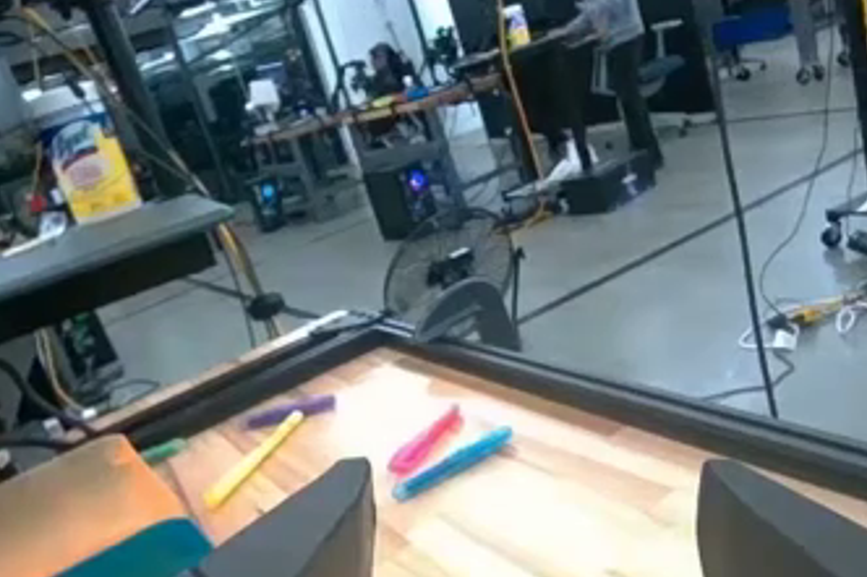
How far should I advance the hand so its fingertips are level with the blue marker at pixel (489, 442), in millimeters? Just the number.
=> 398
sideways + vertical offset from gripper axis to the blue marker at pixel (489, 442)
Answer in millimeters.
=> right 6 / down 192
